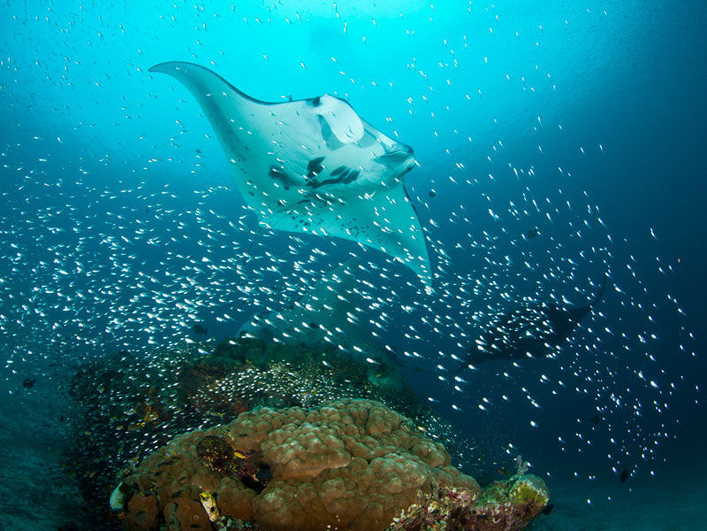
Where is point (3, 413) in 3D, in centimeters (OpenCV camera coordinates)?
(-777, 329, 653)

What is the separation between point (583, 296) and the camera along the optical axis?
3409 cm

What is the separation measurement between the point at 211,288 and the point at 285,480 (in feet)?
20.6

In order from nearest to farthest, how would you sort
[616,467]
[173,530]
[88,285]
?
[173,530] < [616,467] < [88,285]

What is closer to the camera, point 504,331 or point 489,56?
point 504,331

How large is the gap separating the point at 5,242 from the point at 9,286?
19.4 ft

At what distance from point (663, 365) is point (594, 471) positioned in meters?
27.7

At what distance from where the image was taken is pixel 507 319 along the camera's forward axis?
9.12m

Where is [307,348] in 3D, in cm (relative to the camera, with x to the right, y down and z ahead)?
(-142, 253, 901)

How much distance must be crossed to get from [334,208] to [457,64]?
1557 centimetres

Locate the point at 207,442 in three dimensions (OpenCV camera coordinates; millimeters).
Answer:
(-1564, 1895, 3141)

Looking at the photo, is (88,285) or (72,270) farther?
(88,285)

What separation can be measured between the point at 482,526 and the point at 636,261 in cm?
4016

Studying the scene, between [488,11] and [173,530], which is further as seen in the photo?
[488,11]

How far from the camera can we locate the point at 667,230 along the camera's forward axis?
91.7 ft

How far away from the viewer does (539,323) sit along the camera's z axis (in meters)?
9.16

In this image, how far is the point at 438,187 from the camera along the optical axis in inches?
1035

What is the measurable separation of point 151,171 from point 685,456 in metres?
60.0

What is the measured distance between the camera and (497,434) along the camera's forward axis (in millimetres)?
22734

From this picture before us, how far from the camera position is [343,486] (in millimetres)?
2715

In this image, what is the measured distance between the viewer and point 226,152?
285 inches

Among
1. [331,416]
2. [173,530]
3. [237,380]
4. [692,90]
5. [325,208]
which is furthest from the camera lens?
[692,90]

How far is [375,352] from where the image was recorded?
978 cm
